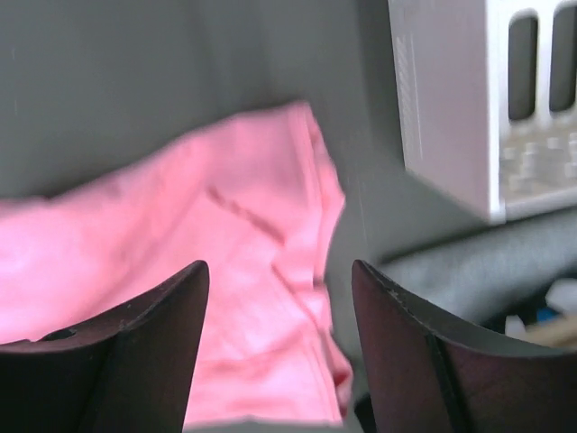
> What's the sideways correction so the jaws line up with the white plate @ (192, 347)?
The camera can't see the white plate from here.
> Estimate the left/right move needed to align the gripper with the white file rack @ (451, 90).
For the white file rack @ (451, 90): 7.0 centimetres to the right.
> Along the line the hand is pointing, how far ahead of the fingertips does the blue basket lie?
I can't tell, because I don't see any blue basket.
